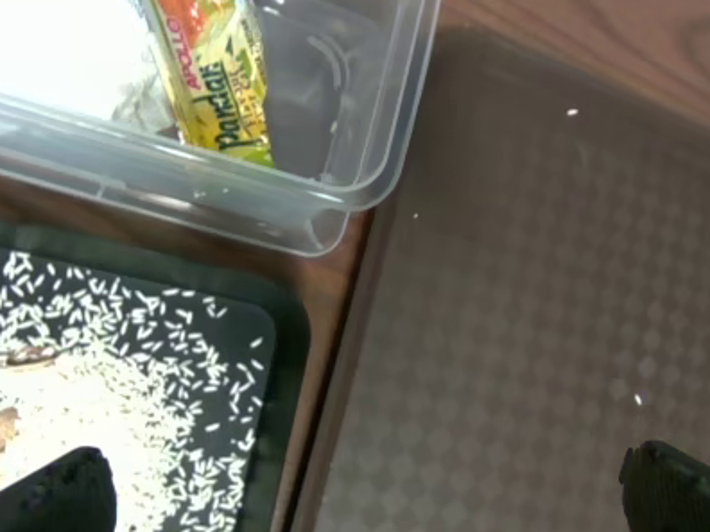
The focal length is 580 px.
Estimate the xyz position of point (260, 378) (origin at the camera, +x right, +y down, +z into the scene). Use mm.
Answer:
(-47, 56, 292)

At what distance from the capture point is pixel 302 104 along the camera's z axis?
31.5 centimetres

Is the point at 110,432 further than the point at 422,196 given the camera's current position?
No

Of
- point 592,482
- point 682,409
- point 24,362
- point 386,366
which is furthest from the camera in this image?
point 682,409

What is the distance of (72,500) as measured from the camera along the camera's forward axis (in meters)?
0.083

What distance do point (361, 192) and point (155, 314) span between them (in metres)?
0.132

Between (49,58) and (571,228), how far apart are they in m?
0.294

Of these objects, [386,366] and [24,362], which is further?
[386,366]

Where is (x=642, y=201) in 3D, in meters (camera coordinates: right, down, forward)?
(0.185, -0.041, 0.369)

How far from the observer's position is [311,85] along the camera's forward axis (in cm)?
31.8

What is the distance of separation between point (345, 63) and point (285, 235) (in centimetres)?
10.4

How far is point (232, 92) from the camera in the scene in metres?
0.282

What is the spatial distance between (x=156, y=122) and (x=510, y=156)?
199mm

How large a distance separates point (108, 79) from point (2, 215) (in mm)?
80

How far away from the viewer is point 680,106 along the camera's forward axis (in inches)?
15.38

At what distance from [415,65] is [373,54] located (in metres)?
0.108

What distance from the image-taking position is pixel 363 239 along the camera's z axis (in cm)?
31.8

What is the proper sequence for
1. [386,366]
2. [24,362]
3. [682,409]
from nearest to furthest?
[24,362] < [386,366] < [682,409]

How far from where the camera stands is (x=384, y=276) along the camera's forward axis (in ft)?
1.040

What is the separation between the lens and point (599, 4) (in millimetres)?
385

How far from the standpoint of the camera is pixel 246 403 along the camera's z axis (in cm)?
28.9

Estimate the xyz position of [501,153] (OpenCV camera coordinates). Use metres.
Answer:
(0.087, -0.067, 0.347)

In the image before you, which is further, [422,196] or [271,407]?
[422,196]
